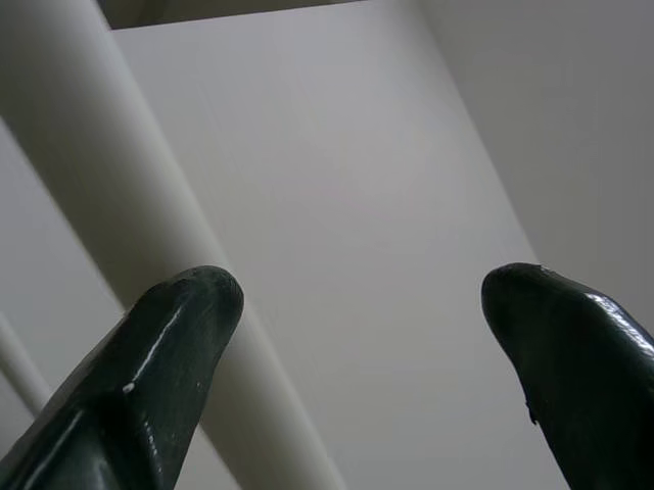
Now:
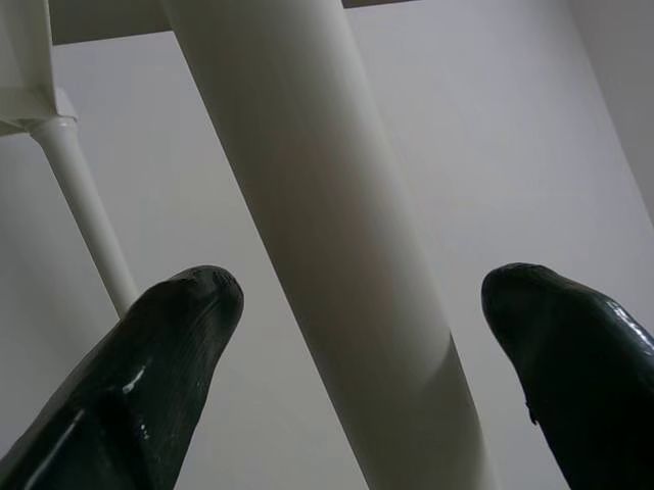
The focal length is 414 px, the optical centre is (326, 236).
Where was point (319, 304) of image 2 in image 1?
moved
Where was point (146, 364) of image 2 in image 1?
on the gripper
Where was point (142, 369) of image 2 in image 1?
on the gripper
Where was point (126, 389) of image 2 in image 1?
on the gripper
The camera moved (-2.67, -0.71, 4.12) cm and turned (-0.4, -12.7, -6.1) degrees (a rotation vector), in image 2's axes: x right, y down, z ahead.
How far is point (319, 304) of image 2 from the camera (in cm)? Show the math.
Match in image 1: it moved, so can't triangulate
Depth by eye ~ 8.3 cm
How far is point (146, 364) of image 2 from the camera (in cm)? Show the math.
Match in image 1: it moves with the camera, so can't triangulate
Depth by eye ~ 6.2 cm
